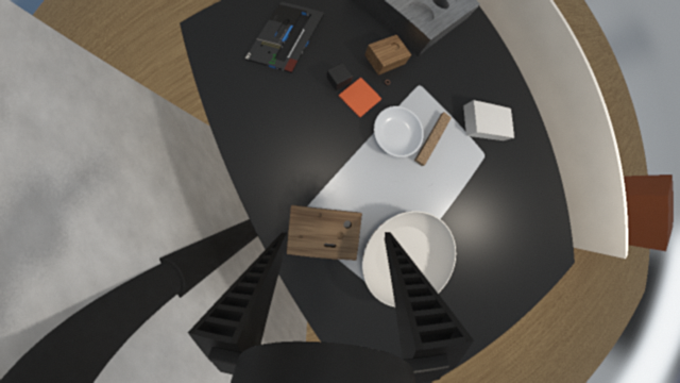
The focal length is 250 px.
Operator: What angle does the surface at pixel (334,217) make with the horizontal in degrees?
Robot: 0
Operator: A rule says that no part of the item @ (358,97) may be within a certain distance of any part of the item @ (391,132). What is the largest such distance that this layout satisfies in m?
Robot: 0.025
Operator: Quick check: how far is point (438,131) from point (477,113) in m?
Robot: 0.092
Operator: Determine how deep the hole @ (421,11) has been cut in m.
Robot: 0.008
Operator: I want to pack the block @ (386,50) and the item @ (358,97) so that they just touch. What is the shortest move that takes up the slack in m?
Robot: 0.033
